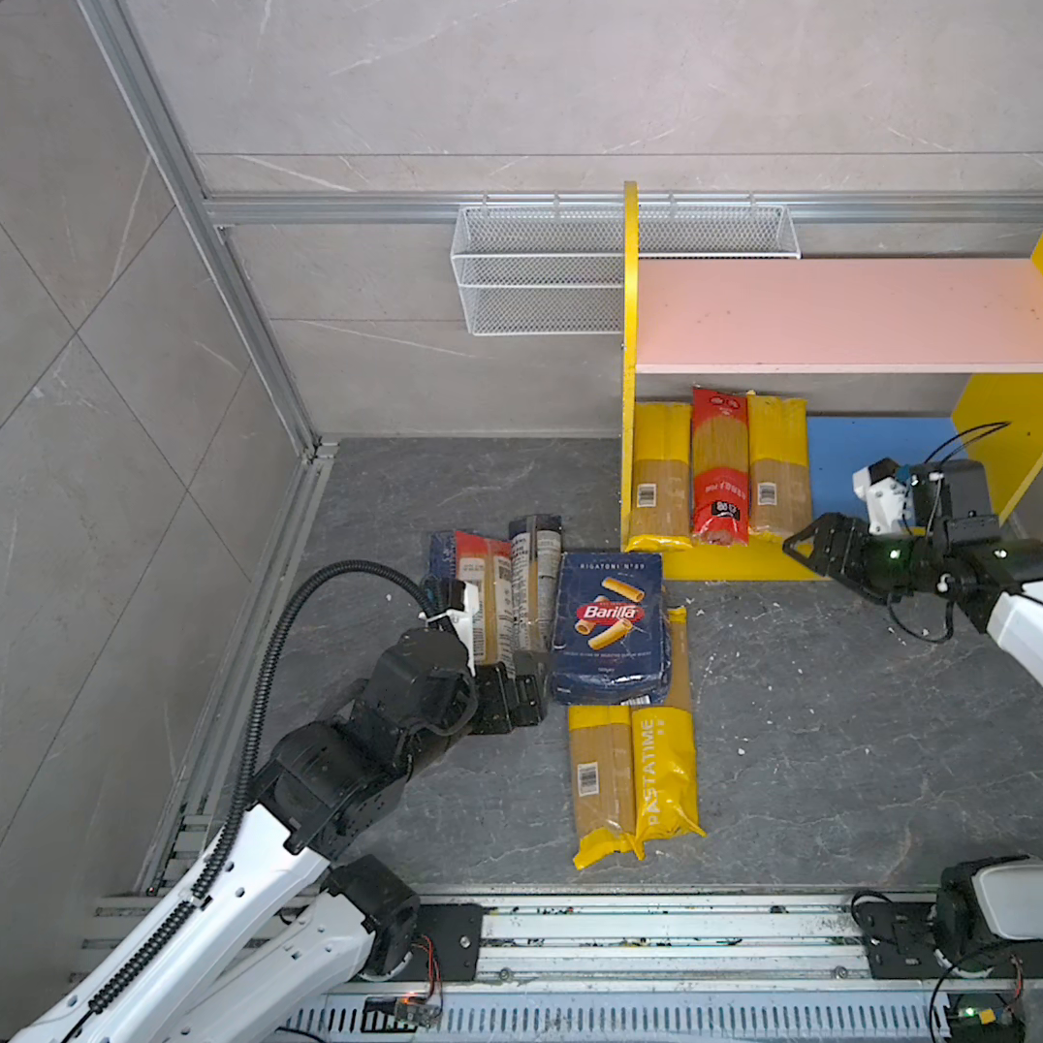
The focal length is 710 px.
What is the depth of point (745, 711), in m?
0.93
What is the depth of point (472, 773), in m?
0.87
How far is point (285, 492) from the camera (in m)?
1.22
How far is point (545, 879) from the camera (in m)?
0.80
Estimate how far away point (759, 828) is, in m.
0.83
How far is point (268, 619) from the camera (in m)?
1.03
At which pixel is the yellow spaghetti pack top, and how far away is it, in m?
(661, 434), 1.000 m
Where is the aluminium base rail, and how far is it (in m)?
(443, 965), 0.733 m
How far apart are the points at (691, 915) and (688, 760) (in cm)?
16.3
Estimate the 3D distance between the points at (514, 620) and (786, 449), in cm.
44.8
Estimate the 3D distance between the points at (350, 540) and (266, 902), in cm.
69.4
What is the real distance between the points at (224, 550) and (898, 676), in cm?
96.5
